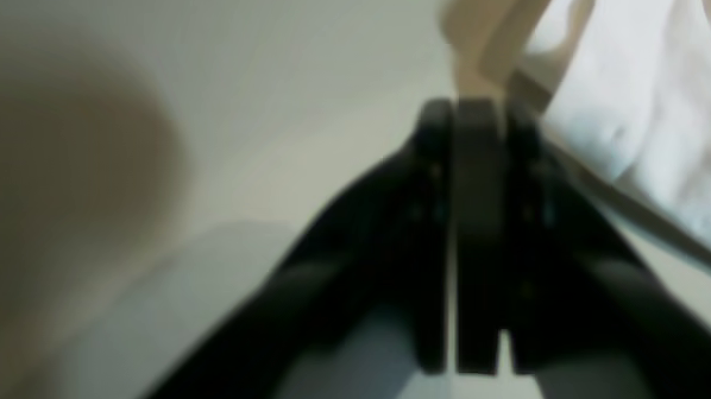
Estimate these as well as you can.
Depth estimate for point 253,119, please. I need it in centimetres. roughly 17.9 cm
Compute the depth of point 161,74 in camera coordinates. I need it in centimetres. roughly 18.2 cm
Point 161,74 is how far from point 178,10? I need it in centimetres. roughly 2.1 cm
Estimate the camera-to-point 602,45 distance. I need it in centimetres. roughly 19.0 cm
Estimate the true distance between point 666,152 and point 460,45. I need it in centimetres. roughly 7.1 cm
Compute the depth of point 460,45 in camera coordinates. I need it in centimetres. roughly 19.6 cm
